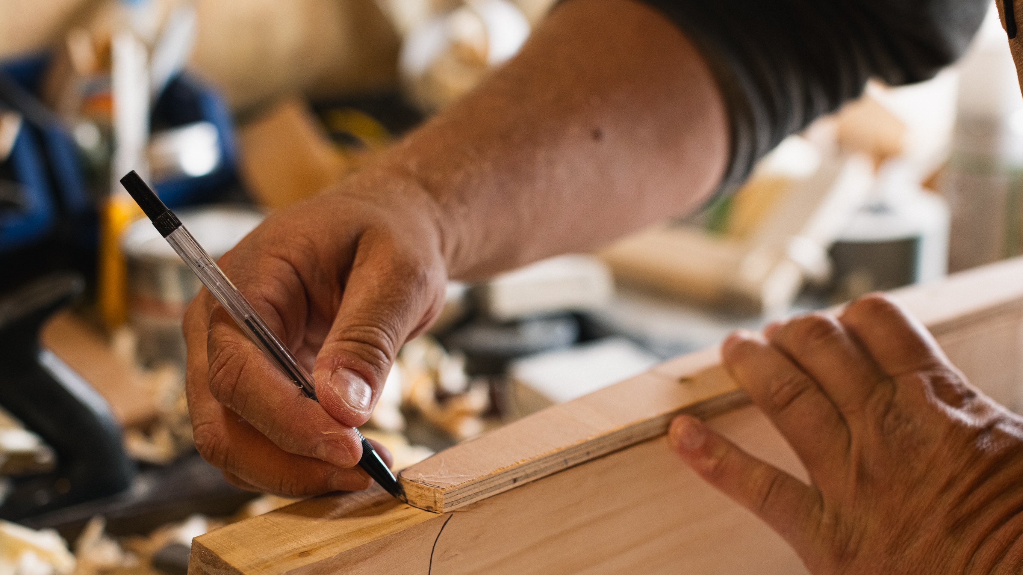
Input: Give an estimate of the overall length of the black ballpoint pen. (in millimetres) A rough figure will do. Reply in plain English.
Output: Physically, the black ballpoint pen is about 133mm in length.
